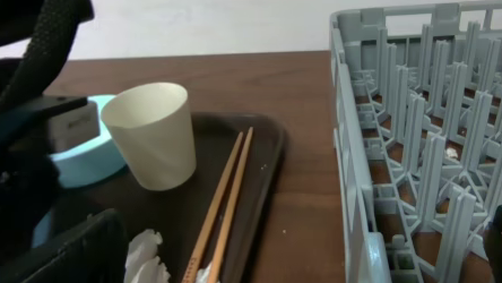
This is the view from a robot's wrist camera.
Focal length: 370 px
Projected onto the approach axis, the distance from the fingertips to the wooden chopstick at (195, 262) comes to 12.7 cm.
In image space, the end effector points at the wooden chopstick at (195, 262) after moving down.
Relative to the gripper, the wooden chopstick at (195, 262) is on the left.
